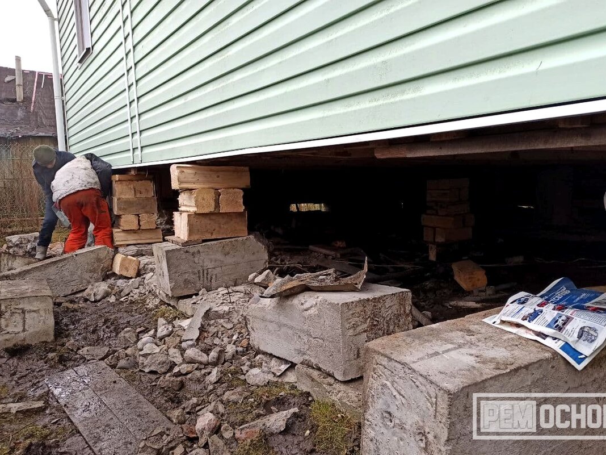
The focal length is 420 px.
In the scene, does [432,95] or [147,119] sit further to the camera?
[147,119]

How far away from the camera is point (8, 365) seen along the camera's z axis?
11.2ft

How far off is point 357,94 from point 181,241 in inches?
95.1

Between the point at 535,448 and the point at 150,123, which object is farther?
the point at 150,123

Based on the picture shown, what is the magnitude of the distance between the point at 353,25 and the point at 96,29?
6.25 metres

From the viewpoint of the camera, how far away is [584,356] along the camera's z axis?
1661 mm

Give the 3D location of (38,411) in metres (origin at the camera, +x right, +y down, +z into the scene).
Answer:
(-1.67, 1.16, 2.73)

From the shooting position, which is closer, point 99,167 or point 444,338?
point 444,338

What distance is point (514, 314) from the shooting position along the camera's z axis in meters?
1.96

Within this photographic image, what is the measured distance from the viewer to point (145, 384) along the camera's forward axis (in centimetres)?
293

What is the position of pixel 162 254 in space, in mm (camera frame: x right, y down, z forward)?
(-1328, 253, 4046)

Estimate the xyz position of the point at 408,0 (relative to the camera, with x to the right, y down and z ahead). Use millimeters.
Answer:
(502, -1075, 1981)

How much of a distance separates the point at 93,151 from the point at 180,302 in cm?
551

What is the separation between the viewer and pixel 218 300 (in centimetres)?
385

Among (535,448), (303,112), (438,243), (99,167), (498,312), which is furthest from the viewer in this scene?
(99,167)

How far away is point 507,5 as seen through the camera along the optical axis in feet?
5.27

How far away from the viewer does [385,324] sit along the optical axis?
2.45m

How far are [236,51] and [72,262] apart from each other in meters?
3.42

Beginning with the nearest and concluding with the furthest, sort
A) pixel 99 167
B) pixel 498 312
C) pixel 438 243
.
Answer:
pixel 498 312 → pixel 438 243 → pixel 99 167

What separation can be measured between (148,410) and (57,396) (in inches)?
30.7

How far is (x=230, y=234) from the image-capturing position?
4.25 meters

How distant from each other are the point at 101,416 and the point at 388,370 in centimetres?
189

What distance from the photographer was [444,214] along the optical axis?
4.92m
